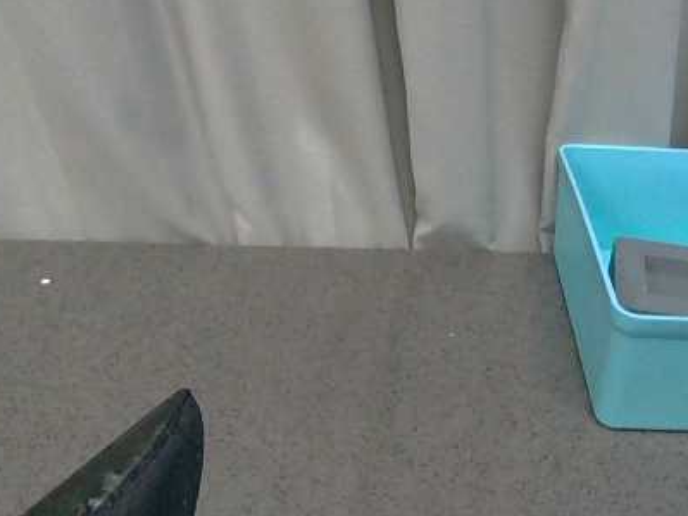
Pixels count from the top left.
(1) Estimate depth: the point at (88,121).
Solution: ~59.8cm.
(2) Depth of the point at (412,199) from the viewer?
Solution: ~62.0cm.
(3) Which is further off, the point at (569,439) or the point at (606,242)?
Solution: The point at (606,242).
